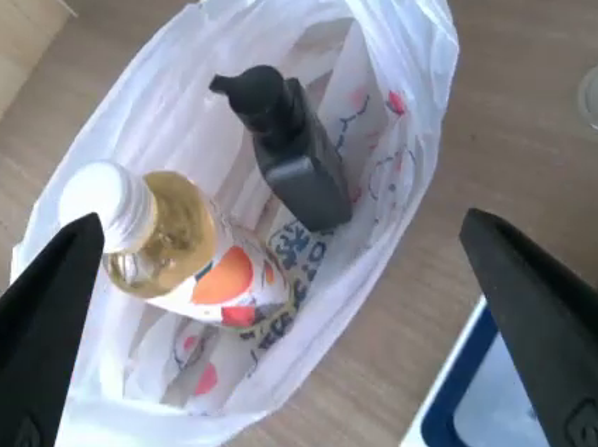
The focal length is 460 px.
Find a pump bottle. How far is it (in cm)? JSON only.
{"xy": [284, 148], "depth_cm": 26.3}
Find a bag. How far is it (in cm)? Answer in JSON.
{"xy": [131, 408], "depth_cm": 30.4}
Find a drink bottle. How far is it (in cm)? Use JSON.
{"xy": [173, 253], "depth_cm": 22.0}
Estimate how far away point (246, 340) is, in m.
0.340
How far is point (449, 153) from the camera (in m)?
0.331
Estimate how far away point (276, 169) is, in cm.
26.6
